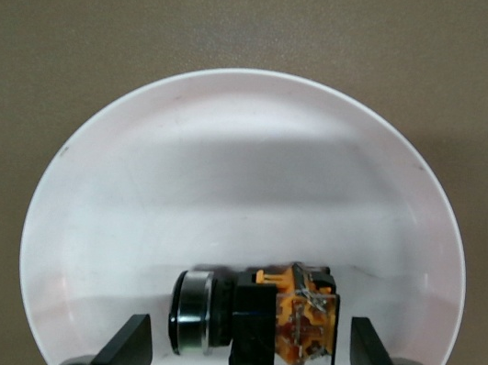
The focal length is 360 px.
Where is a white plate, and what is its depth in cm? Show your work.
Position in the image: (217, 166)
Opposite edges: (22, 242), (460, 242)
Apparent size = 460 − 22 = 438 px
True size ≈ 17.8 cm
Distance = focal length × true size / apparent size = 360 × 17.8 / 438 = 14.6 cm
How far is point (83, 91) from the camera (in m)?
0.15
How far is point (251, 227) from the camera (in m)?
0.16
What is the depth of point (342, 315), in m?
0.17
